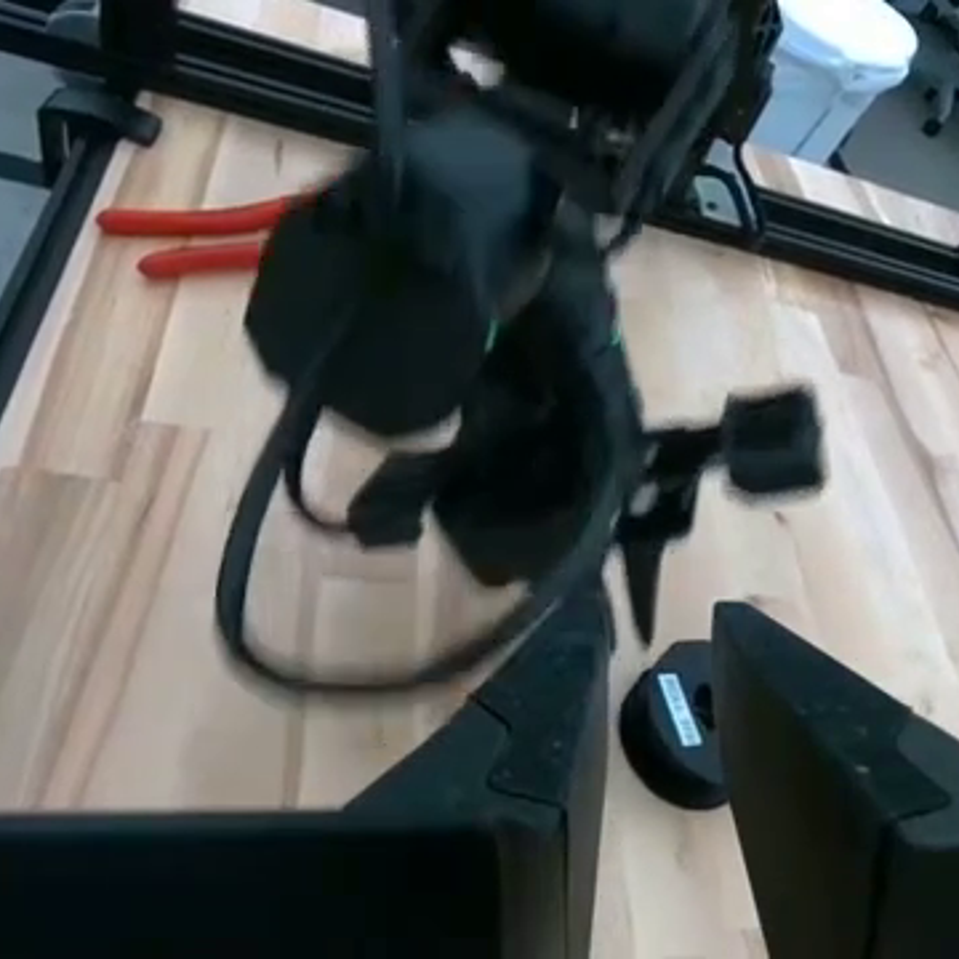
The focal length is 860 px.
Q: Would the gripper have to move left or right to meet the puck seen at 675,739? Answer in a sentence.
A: With respect to the fingers, the puck seen at 675,739 is located on the right.
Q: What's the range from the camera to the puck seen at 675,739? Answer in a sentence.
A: Relative to the camera, the puck seen at 675,739 sits at a depth of 35.9cm.
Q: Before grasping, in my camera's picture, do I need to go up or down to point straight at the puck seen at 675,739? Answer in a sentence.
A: For the jaws to point directly at the puck seen at 675,739, the camera frame direction is down.
